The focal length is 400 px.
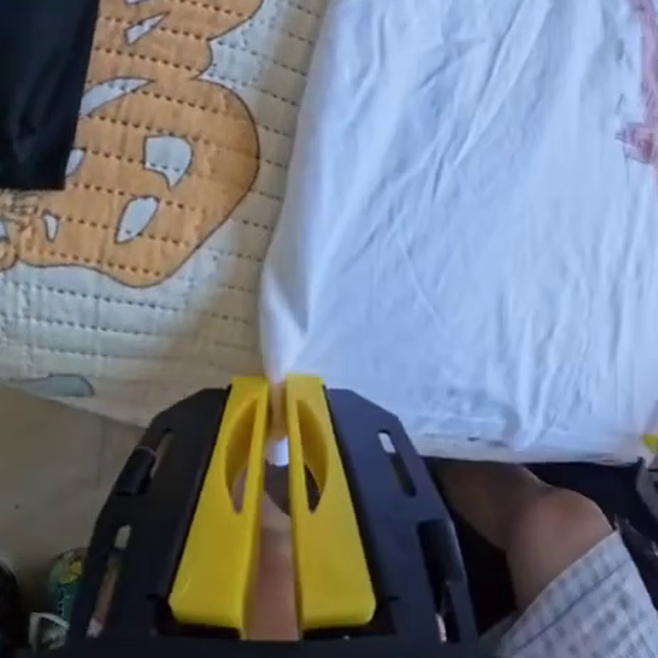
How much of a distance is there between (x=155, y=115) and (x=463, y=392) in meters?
0.269

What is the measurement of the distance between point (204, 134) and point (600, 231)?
328 millimetres

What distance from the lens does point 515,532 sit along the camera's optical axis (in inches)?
21.96

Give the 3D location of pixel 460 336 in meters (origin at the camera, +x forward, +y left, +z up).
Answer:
(0.273, -0.092, -0.004)

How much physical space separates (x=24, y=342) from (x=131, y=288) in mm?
58

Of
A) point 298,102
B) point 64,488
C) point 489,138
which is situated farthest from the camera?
point 64,488

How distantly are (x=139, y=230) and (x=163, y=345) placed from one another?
5.8cm

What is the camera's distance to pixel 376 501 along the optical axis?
0.078 m

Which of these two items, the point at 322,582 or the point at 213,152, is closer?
the point at 322,582

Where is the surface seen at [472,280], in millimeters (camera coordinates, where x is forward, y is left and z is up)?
(259, -96, 33)

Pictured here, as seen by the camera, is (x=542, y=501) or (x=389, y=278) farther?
(x=542, y=501)

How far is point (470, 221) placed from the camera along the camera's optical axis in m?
0.242

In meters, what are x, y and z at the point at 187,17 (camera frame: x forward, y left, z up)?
(0.141, 0.057, 0.141)

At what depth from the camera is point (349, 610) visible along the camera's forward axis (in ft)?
0.187

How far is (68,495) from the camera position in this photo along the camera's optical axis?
30.84 inches

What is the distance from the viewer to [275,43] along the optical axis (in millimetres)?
159

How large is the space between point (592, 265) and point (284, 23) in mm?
310

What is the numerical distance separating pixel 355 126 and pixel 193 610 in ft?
0.652

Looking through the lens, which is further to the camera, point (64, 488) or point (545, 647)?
point (64, 488)

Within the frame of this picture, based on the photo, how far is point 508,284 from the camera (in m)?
0.276

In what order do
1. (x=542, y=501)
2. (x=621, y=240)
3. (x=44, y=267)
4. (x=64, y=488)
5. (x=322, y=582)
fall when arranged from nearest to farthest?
(x=322, y=582) → (x=44, y=267) → (x=621, y=240) → (x=542, y=501) → (x=64, y=488)

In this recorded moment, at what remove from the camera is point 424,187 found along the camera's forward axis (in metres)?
0.220

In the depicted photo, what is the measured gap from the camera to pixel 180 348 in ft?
0.620
